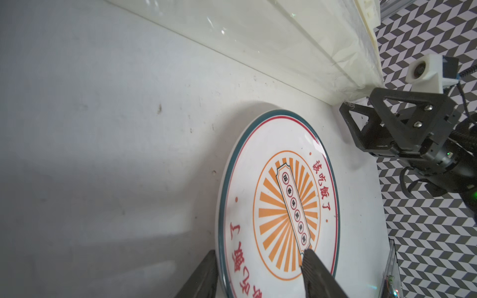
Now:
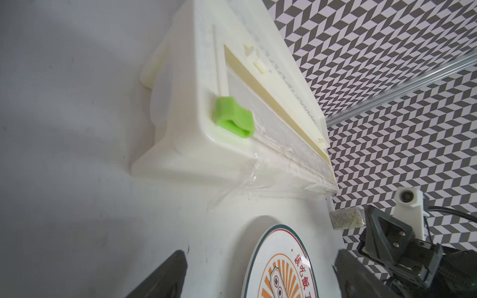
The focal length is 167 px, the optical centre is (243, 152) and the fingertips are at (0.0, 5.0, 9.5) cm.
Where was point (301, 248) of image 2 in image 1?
[321, 152]
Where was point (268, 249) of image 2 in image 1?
[275, 140]
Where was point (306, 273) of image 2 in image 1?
[326, 182]
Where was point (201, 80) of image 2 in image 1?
out of view
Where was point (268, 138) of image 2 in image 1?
out of view
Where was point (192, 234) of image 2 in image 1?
[166, 93]
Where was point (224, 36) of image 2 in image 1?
out of view
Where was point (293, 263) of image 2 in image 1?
[310, 169]
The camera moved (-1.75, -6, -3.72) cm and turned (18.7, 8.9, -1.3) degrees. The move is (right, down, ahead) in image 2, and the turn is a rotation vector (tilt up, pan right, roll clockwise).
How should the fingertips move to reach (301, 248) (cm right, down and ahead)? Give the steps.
Match in image 1: (321, 152)
Lens distortion: small, but non-square pixels can throw off triangulation
Depth by eye ≈ 28.8 cm
Right of the camera ≈ 10.0 cm
Down from the camera ≈ 15.5 cm
From the fingertips = (right, down, depth) − fingertips = (10.0, 15.5, 28.8) − (0.0, 5.0, 9.5) = (10.0, 10.5, 19.3) cm
Between the fingers? no
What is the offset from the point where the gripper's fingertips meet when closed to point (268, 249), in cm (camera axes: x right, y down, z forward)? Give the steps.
Match in image 1: (275, 140)
Lens distortion: small, but non-square pixels can throw off triangulation
Depth by eye ≈ 21.1 cm
Right of the camera ≈ 3.2 cm
Down from the camera ≈ 11.5 cm
From the fingertips = (right, down, depth) − fingertips = (3.2, 11.5, 21.1) − (0.0, 5.0, 9.5) = (3.2, 6.5, 11.6) cm
Between the fingers? no
